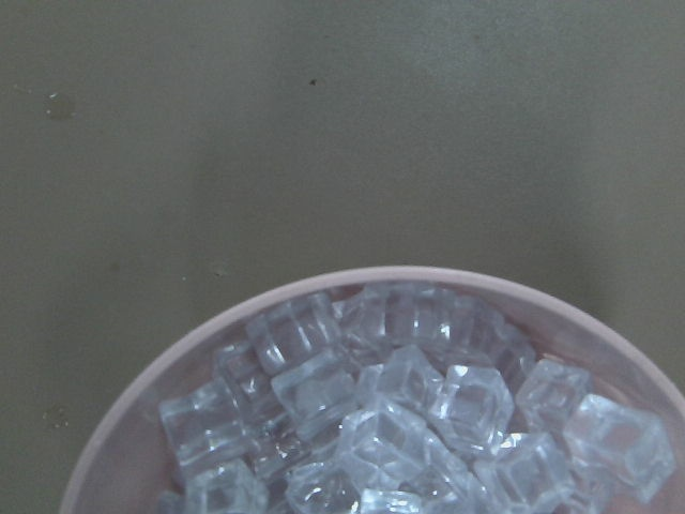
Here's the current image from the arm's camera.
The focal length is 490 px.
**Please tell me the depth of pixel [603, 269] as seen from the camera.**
roughly 23.2 centimetres

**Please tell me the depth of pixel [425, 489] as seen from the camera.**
roughly 17.6 centimetres

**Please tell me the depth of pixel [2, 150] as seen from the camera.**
roughly 22.4 centimetres

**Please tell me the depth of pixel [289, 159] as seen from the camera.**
roughly 22.5 centimetres

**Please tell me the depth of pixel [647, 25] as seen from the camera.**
roughly 21.8 centimetres

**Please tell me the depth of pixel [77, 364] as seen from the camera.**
roughly 23.7 centimetres

